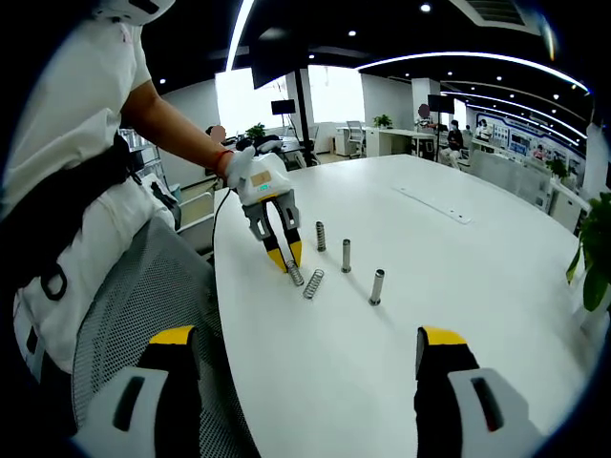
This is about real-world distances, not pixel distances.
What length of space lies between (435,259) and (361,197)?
312 mm

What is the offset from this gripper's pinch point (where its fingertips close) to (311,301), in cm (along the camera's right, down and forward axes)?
(0.0, 3.3, 16.0)

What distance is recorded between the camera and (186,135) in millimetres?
279

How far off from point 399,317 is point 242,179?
27.9cm

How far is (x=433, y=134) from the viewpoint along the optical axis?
127.84 inches

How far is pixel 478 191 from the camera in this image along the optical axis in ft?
1.944

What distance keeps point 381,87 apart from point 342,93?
1.377 metres

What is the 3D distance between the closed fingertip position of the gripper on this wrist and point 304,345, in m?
0.123

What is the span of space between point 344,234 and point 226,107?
466.0 centimetres

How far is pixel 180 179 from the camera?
12.675 ft

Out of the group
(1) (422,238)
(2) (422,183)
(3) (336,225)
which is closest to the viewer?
(1) (422,238)

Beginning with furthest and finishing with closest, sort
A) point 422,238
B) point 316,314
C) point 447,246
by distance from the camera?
point 422,238 → point 447,246 → point 316,314

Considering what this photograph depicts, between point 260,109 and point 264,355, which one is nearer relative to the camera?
point 264,355

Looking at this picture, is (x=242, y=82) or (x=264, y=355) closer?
(x=264, y=355)

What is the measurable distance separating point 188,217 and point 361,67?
18.047 feet

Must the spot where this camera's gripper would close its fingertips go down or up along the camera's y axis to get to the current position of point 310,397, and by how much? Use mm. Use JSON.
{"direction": "down", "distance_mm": 110}

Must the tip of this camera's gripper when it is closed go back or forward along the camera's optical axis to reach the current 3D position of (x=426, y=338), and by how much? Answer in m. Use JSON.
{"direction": "back", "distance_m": 0.046}

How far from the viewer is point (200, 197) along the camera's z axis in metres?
1.389

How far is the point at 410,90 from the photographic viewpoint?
4.626m

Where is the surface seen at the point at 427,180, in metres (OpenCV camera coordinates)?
(0.475, -0.225, 0.688)

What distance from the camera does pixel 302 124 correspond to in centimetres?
103.0

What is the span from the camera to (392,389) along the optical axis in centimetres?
15.8

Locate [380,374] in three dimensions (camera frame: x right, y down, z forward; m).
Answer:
(0.080, 0.154, 0.177)

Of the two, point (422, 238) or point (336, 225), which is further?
point (336, 225)

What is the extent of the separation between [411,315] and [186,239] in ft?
3.649

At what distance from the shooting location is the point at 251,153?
238 mm

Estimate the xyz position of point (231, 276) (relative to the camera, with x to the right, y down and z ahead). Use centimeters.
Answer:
(-14.1, 7.2, 34.4)
